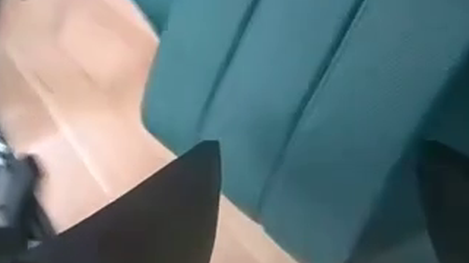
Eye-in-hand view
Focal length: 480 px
distance camera the teal slide at pixel (x=383, y=19)
A rough figure will do. Tell me briefly.
The estimated depth of the teal slide at pixel (x=383, y=19) from the camera is 4 inches.
In this wrist-cam shot, is the teal slide at pixel (x=383, y=19) on the left or the right side of the fingers? Tell me briefly.
From the hand's current position, the teal slide at pixel (x=383, y=19) is to the right.
